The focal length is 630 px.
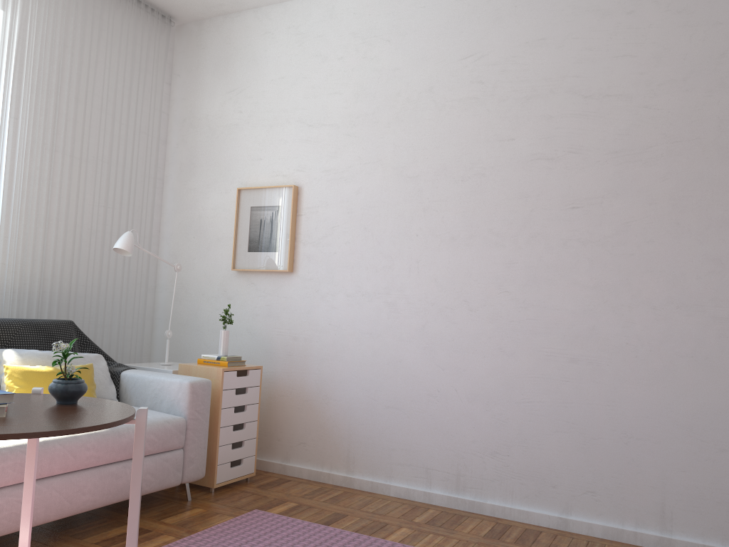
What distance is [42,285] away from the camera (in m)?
3.48

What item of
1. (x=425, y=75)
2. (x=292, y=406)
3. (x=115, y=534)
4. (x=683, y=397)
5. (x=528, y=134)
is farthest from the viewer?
(x=292, y=406)

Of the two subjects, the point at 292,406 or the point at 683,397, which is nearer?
the point at 683,397

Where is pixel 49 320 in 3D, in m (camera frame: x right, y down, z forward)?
(-1.63, 0.18, 3.27)

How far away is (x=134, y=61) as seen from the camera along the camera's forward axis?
4005 millimetres

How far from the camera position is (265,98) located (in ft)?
13.1

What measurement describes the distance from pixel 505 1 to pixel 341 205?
4.60 ft

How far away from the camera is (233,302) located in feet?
13.1

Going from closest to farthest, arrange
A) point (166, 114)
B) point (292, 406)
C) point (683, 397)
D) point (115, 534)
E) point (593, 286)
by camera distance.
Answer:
point (115, 534), point (683, 397), point (593, 286), point (292, 406), point (166, 114)

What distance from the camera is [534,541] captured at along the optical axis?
2.80 metres

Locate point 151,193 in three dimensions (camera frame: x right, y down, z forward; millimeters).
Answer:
(-1402, -599, 4151)

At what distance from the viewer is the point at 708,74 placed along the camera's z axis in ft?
9.38

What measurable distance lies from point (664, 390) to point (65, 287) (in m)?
3.19

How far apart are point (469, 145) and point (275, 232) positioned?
50.0 inches

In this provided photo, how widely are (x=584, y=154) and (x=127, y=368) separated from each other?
2.56 meters

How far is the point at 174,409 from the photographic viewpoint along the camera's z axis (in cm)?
305

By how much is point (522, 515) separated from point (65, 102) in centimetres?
330

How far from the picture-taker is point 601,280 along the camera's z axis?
300cm

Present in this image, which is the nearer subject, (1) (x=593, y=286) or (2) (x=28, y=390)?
(2) (x=28, y=390)

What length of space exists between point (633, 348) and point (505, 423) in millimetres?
712

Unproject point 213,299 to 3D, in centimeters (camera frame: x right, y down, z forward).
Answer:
(-98, 10, 407)

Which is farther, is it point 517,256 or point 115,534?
point 517,256

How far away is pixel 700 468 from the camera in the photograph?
2.76m
